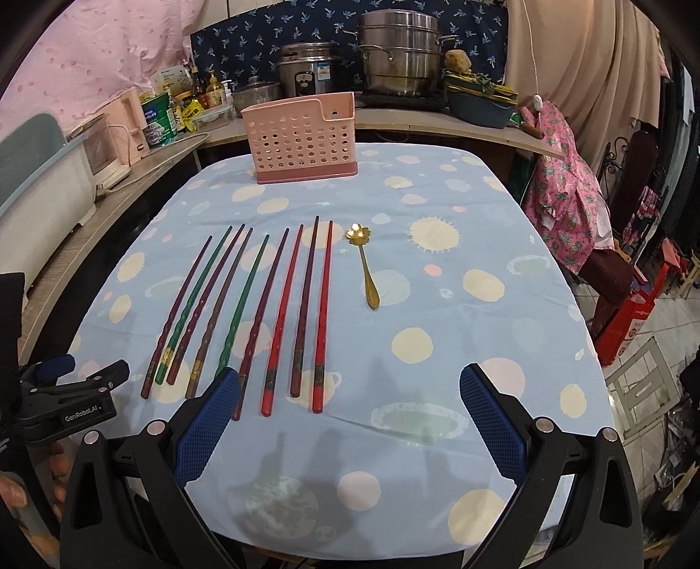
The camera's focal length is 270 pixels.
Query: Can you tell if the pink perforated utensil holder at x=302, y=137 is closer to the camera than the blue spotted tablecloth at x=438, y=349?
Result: No.
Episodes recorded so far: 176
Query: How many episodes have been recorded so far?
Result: 176 episodes
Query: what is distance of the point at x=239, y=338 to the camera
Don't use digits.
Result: Two hundred forty millimetres.
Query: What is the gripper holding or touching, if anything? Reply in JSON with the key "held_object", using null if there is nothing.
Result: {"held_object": null}
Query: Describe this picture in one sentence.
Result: A gripper with two blue-padded fingers faces a table with a spotted light blue cloth, on which lie a row of chopsticks, a gold spoon and a pink perforated basket, with metal pots on a counter behind.
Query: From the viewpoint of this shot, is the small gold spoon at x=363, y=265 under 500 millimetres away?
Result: Yes.
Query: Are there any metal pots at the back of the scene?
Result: Yes, there are.
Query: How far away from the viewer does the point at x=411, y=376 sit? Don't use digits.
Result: Two hundred nine millimetres.
